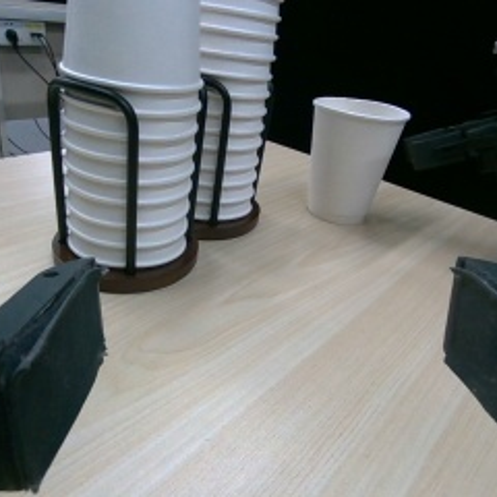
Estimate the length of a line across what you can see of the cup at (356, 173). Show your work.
Real size ≈ 11.8 cm
Opposite edges: (353, 222), (362, 100)
Size in the image = sqrt((362 - 353)^2 + (222 - 100)^2) = 122 px
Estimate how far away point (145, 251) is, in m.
0.30
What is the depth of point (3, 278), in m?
0.30
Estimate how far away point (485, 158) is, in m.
0.37
